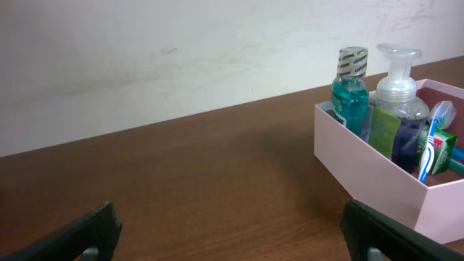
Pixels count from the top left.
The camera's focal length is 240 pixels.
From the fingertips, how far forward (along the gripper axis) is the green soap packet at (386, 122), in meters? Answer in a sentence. The forward offset of the green soap packet at (386, 122) from the gripper's fingertips along the gripper's pointing direction is 0.207 meters.
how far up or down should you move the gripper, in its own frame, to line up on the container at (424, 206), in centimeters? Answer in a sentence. The up/down move of the end effector in its own frame that lines it up with the container at (424, 206) is 7.2 centimeters down.
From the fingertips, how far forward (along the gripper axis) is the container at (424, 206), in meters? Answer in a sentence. The forward offset of the container at (424, 206) from the gripper's fingertips along the gripper's pointing direction is 0.079 meters.
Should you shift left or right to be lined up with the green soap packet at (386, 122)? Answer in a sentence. To bring the tool in line with the green soap packet at (386, 122), nudge it right.
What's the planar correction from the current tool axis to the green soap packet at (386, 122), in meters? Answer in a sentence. To line the gripper up with the green soap packet at (386, 122) in its own frame, it should move 0.199 meters to the right and 0.052 meters down.
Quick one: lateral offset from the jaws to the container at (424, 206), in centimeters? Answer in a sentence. I need to move sideways to line up with the container at (424, 206), and the move is 16.4 centimeters to the right.
